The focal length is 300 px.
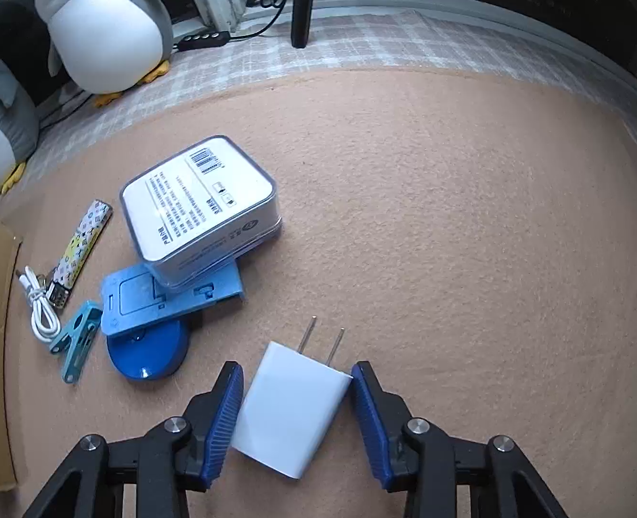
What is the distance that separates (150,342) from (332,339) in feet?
0.291

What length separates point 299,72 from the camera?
21.3 cm

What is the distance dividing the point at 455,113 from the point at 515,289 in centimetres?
12.9

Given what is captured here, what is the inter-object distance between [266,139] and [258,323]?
11.8 cm

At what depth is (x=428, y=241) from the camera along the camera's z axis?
145mm

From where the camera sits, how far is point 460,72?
201 mm

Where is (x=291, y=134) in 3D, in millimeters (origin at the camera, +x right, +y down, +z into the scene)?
(-16, -81, 180)

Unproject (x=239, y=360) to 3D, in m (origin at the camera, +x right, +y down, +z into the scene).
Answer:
(-0.037, 0.048, 0.130)

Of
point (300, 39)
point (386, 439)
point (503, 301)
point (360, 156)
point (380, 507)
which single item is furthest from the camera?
point (300, 39)

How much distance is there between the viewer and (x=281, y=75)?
211 mm

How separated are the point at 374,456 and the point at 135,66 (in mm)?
364

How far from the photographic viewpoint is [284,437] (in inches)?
3.69

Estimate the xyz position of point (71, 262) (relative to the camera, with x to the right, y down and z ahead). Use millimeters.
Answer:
(-169, -3, 152)

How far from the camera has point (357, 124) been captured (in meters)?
0.178

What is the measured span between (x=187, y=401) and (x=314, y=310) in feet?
0.259

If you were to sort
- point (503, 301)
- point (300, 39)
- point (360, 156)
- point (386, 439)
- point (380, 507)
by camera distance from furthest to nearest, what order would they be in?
point (300, 39) → point (360, 156) → point (503, 301) → point (380, 507) → point (386, 439)

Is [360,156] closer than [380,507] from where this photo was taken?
No

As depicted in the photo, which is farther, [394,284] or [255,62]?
[255,62]

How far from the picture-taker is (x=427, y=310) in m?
0.132

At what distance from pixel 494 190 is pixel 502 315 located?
75 millimetres

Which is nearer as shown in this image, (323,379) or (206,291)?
(323,379)

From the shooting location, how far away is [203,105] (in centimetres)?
20.5

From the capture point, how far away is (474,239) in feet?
0.470
